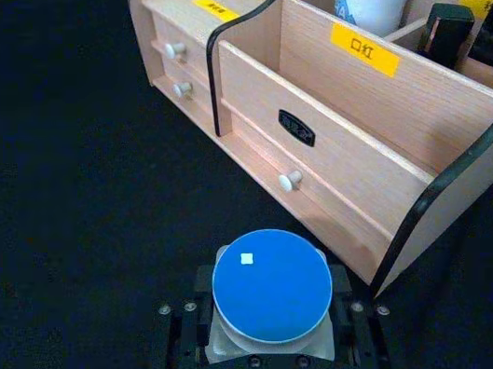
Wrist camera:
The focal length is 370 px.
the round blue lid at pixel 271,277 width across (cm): 4.6
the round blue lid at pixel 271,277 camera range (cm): 14.6
